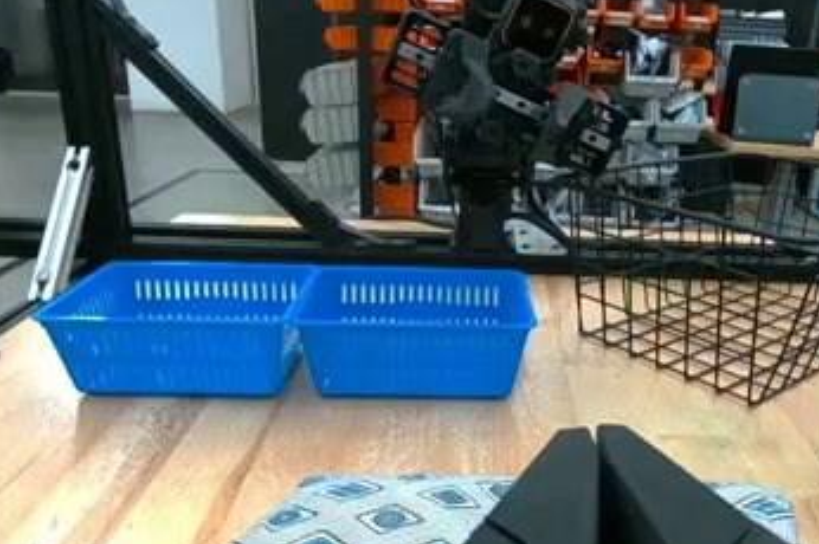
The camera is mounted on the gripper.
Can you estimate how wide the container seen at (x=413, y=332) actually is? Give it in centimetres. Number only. 14.0
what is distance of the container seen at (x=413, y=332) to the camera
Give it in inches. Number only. 18.5
